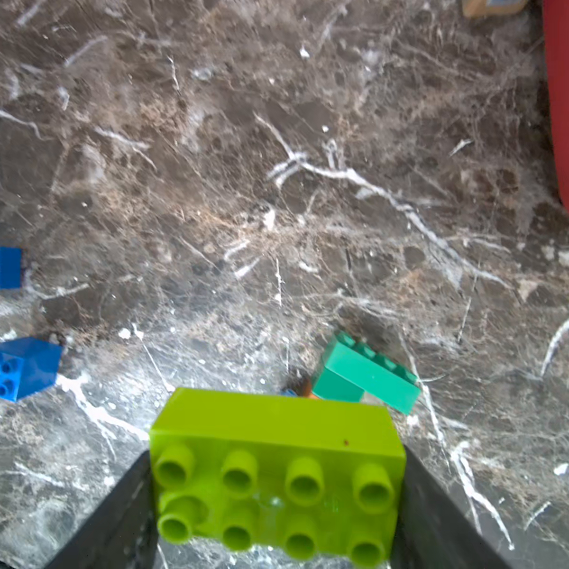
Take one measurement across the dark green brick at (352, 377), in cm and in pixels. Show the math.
Physical span ~ 6.8 cm
Opposite edges: (321, 359), (411, 410)
Apparent span = sqrt((411 - 321)**2 + (410 - 359)**2) = 103 px
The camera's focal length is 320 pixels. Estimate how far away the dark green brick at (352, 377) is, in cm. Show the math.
Distance from the camera = focal length * physical span / apparent span = 320 * 6.8 / 103 = 21.1 cm
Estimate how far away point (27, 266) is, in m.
0.27
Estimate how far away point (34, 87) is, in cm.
26.6
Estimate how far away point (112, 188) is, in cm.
26.3
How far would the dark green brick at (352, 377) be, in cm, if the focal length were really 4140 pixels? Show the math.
Distance from the camera = focal length * physical span / apparent span = 4140 * 6.8 / 103 = 273.3 cm
